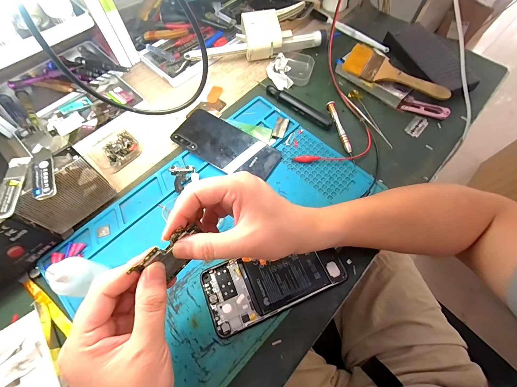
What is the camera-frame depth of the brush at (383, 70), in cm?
39.5
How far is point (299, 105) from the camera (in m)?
0.394
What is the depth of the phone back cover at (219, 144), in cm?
36.9
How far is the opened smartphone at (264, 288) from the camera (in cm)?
28.9
